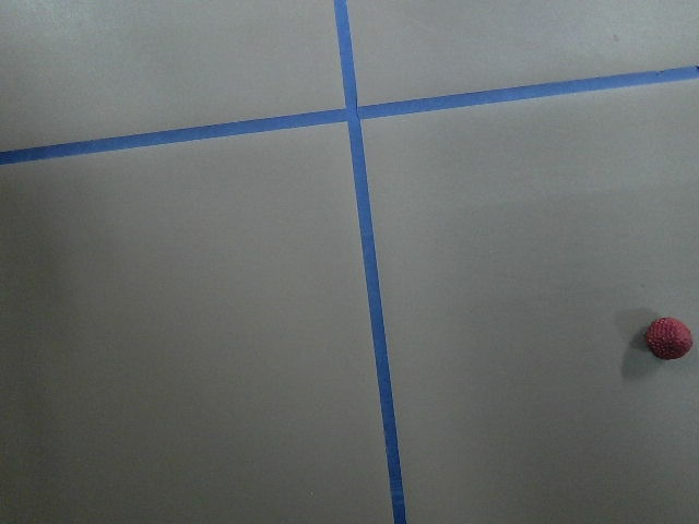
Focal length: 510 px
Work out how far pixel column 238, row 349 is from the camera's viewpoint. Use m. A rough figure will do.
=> About 0.40 m
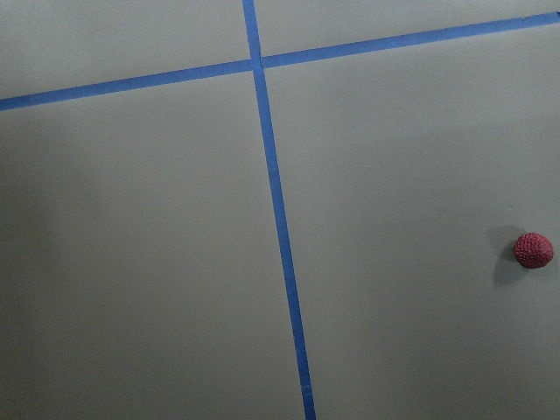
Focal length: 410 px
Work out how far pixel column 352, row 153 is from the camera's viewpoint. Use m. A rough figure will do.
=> About 0.36 m
